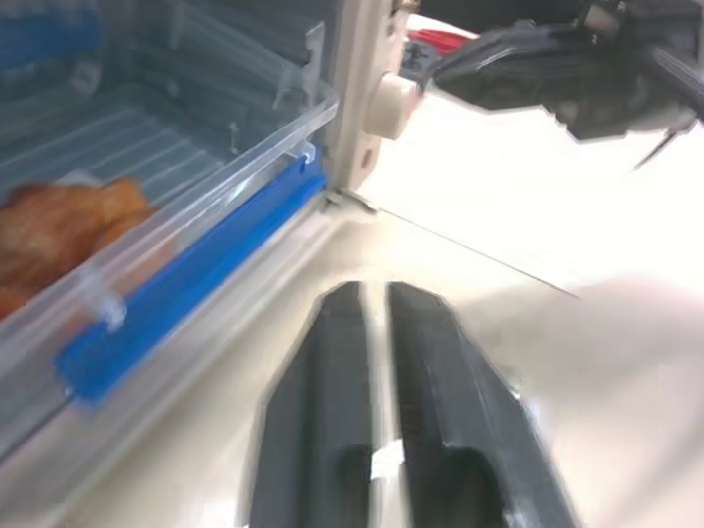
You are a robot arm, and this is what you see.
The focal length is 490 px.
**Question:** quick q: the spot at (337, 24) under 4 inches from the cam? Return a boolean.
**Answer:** False

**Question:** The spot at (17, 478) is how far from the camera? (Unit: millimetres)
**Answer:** 152 millimetres

